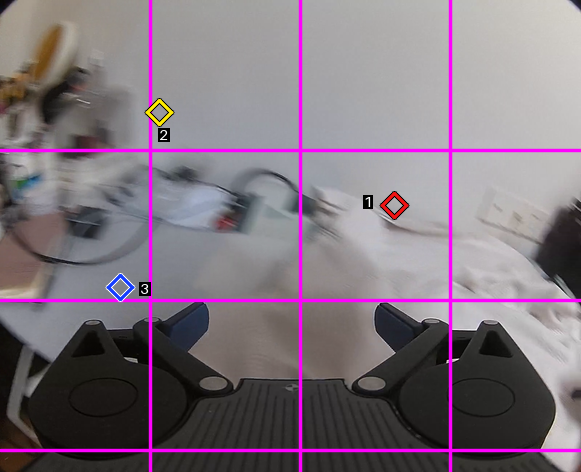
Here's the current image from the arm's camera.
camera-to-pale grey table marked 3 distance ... 0.277m.
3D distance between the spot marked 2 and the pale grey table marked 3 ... 0.450m.
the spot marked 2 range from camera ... 0.533m.
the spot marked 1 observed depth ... 0.576m.
